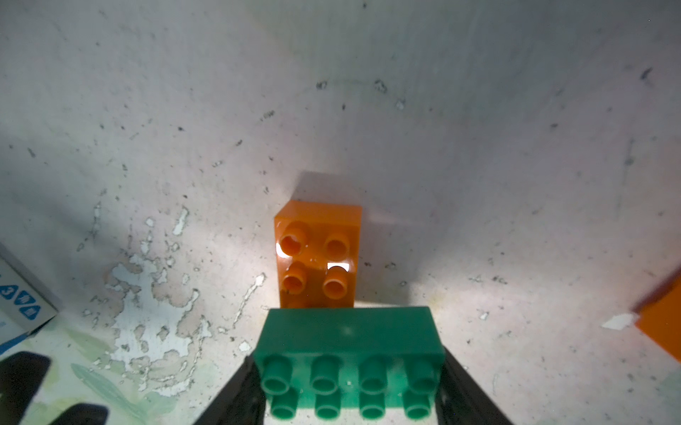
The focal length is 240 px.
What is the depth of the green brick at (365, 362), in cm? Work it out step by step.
True span ≈ 5.9 cm
Edge pixels: (256, 363), (442, 362)
Span in pixels = √((442 - 256)² + (363 - 362)²) = 186 px
Depth = focal length · true span / span in pixels = 240 · 5.9 / 186 = 7.6 cm
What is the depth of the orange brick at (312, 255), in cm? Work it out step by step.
True span ≈ 3.0 cm
Edge pixels: (276, 253), (358, 258)
Span in pixels = √((358 - 276)² + (258 - 253)²) = 82 px
Depth = focal length · true span / span in pixels = 240 · 3.0 / 82 = 8.8 cm
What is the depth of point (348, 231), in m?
0.085
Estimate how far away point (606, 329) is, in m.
0.115
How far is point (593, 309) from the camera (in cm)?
11.2
